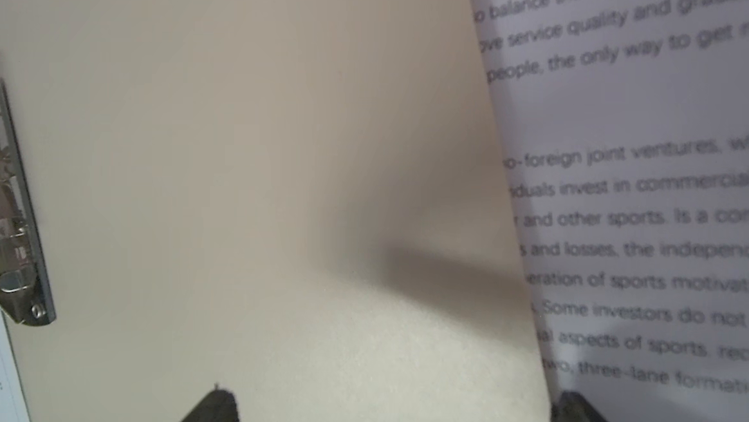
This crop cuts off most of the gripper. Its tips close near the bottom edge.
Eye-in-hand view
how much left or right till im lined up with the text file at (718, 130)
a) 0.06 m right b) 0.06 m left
a
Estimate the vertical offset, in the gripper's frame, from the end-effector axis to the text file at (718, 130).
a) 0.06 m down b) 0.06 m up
b
